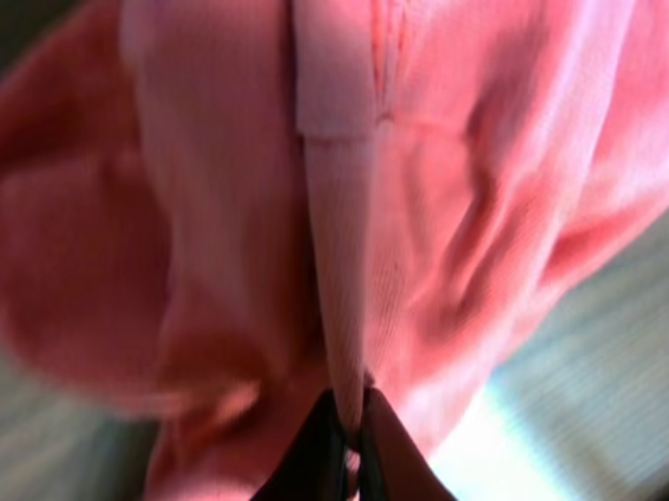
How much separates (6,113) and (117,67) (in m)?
0.025

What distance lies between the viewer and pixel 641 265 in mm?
156

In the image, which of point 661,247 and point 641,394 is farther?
point 641,394

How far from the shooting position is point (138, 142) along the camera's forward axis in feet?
0.342

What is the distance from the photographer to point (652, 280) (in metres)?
0.160

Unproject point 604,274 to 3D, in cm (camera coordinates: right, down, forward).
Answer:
(9.5, 0.9, 15.4)

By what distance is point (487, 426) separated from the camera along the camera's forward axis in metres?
0.166

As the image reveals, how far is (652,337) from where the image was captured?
0.560ft

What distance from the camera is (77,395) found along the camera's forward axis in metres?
0.125

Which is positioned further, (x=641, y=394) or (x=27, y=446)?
(x=641, y=394)

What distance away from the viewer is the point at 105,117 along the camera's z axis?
0.102 m

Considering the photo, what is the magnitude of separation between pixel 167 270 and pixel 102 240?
16mm

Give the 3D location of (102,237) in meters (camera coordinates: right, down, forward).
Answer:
(-0.054, -0.003, 0.108)

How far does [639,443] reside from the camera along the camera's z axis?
0.625 feet

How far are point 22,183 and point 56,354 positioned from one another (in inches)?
1.63

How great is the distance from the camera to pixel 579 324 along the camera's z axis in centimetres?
15.9

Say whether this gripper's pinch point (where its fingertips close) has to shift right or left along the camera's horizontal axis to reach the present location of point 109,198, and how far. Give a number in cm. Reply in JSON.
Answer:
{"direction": "left", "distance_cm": 5.5}

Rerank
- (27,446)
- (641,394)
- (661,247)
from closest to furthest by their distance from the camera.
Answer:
(27,446) < (661,247) < (641,394)

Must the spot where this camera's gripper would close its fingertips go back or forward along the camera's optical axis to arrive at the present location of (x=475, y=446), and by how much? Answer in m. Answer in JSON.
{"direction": "forward", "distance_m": 0.073}

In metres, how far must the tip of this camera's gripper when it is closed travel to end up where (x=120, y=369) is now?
0.059

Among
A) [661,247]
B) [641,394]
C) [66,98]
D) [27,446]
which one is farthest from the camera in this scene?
[641,394]

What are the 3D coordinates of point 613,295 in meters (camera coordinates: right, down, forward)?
(0.101, 0.016, 0.158)

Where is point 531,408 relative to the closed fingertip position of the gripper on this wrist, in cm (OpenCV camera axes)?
(7.2, 2.6, 7.3)

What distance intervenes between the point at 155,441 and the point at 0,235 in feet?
0.235

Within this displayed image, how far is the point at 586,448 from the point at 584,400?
0.027m

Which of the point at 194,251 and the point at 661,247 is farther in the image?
the point at 661,247

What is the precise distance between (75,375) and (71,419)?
2.3 cm
